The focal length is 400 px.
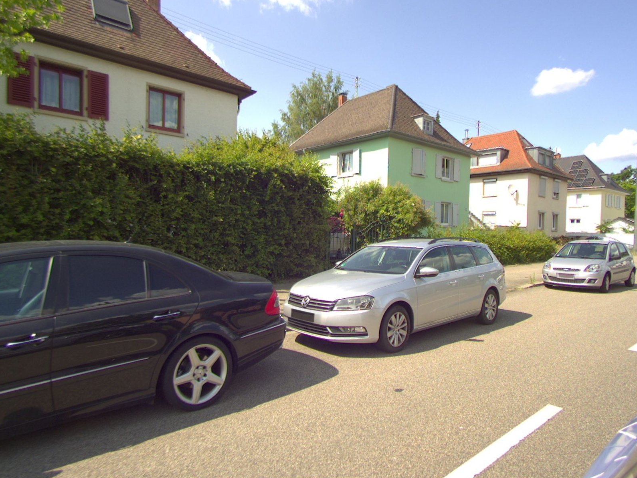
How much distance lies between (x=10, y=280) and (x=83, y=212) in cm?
555

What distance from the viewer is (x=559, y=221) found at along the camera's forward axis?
128 feet

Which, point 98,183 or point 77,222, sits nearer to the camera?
point 77,222

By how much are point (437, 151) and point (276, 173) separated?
17966 mm

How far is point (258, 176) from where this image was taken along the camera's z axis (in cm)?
1074

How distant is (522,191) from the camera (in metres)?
35.1

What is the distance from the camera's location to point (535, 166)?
111 feet

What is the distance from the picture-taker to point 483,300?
6807 millimetres

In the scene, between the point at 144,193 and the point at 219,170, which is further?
the point at 219,170

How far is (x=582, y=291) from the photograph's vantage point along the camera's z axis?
11.3 metres

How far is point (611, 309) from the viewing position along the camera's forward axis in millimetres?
8550

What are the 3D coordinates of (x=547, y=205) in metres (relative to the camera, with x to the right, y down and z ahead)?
(21.07, -2.96, 36.98)

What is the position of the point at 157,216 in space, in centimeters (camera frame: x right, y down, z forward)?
(-381, -52, 934)

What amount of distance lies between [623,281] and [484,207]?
969 inches

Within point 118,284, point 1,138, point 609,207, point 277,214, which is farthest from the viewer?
point 609,207

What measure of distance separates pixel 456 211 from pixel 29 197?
24706 mm

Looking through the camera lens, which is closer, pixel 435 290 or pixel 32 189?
pixel 435 290

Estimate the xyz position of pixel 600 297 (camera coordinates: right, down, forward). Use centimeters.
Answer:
(719, 143, 1031)

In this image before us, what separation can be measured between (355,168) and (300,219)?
46.6ft

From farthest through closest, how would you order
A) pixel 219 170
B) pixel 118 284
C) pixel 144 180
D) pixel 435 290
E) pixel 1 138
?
pixel 219 170
pixel 144 180
pixel 1 138
pixel 435 290
pixel 118 284

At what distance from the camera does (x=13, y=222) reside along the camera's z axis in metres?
7.14

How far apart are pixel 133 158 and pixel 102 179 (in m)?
1.03

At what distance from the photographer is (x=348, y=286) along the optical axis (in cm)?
519
